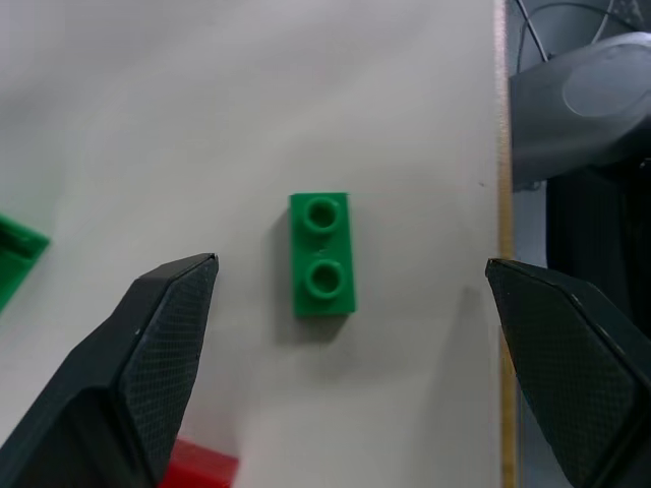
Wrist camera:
Q1. If a robot sorting these two by position mixed up its rule and ordered them left-to-right instead of right-to-left, which comes first, the red block at pixel (x=197, y=467) or the small green studded plastic brick at pixel (x=319, y=221)?
A1. The red block.

Q2. Cropping slivers off the image's lower edge, which object is lost sooner, the small green studded plastic brick at pixel (x=319, y=221) or the red block at pixel (x=197, y=467)?
A2. The red block.

Q3. Would rotating the camera to the left push the red block at pixel (x=197, y=467) further from the centre of view?
A3. No.

Q4. Would the small green studded plastic brick at pixel (x=319, y=221) have a bigger row number than the red block at pixel (x=197, y=467) in an image array where row 0 is the top?
A4. No.

